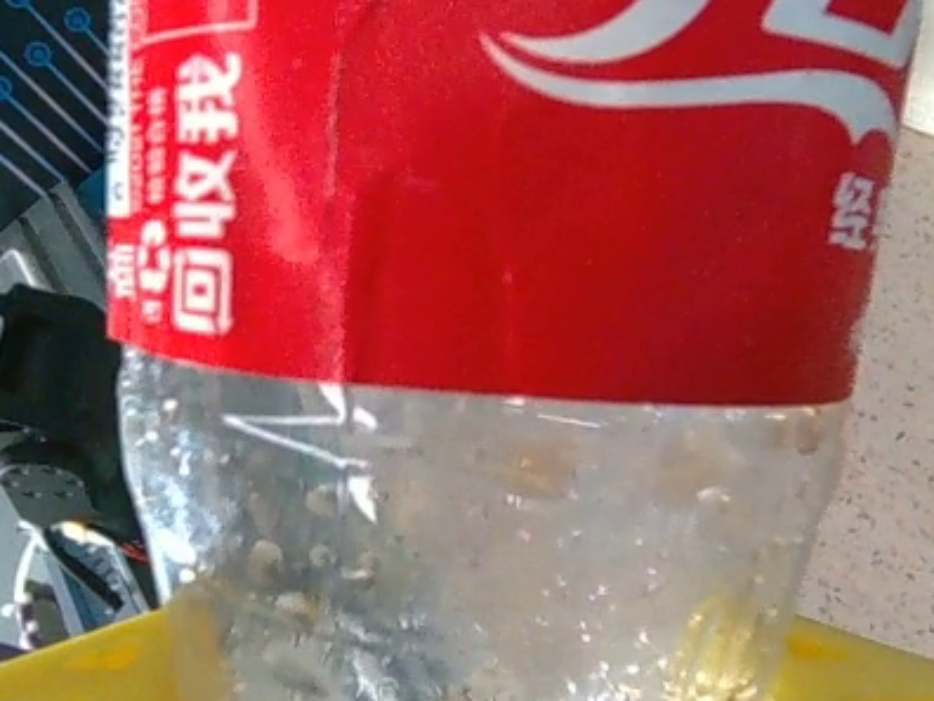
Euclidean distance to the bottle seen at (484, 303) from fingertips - 4.8 cm
